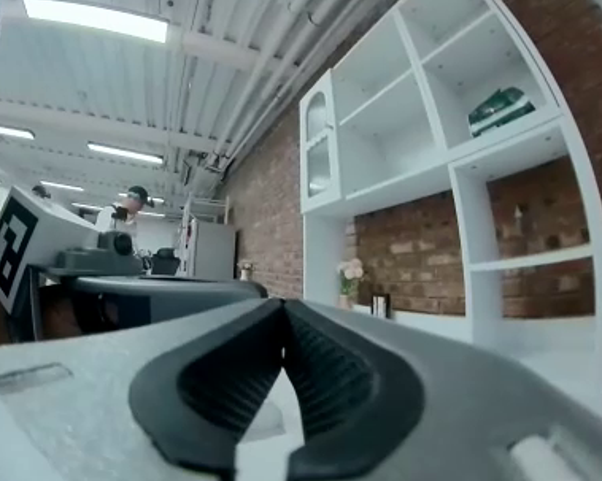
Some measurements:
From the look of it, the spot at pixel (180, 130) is 3.2 m from the camera.
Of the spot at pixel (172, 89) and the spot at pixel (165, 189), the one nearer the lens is the spot at pixel (172, 89).
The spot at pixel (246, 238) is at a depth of 3.0 m.
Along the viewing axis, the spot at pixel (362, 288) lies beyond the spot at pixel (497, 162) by 0.8 m.
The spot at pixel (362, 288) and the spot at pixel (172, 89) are 2.9 m apart.
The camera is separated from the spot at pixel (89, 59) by 1.6 m.
